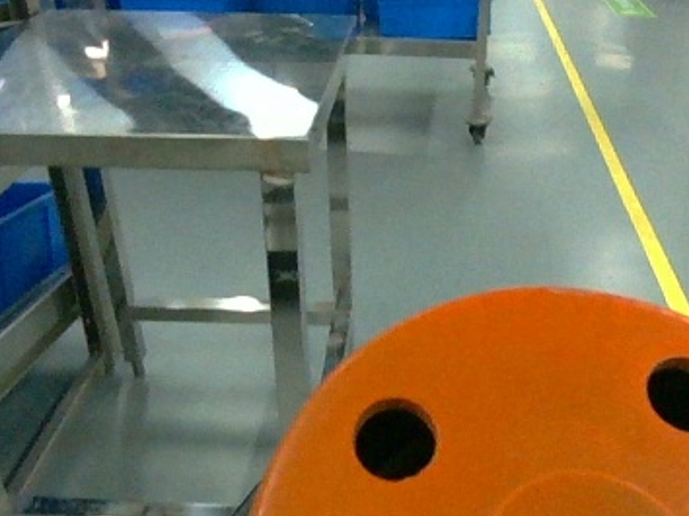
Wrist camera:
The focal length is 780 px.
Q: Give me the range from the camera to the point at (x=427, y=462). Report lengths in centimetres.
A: 8.2 cm
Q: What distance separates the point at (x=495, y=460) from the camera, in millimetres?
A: 75 mm
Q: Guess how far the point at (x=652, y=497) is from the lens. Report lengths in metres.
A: 0.070 m
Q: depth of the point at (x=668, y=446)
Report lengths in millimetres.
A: 73 mm
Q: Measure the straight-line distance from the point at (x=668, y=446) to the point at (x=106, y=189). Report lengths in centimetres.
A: 155.8 cm
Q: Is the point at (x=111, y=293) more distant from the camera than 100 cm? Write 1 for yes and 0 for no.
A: 1
